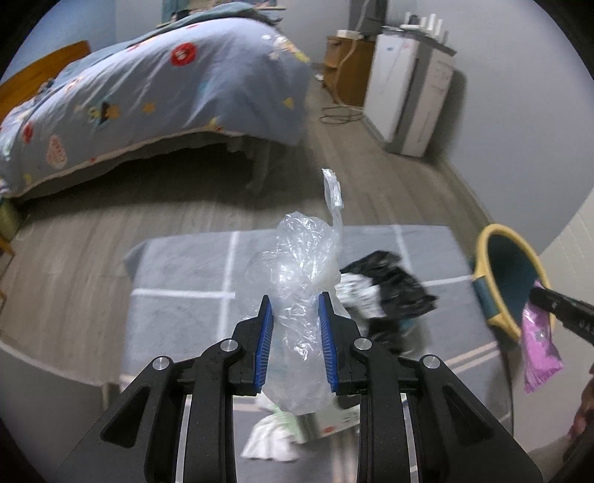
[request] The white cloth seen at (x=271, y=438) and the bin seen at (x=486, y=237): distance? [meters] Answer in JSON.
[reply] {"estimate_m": 0.438}
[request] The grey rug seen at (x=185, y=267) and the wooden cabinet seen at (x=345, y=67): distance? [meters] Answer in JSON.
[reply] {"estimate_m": 1.490}
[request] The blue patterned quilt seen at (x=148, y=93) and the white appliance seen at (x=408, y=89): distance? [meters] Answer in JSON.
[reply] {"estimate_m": 0.933}
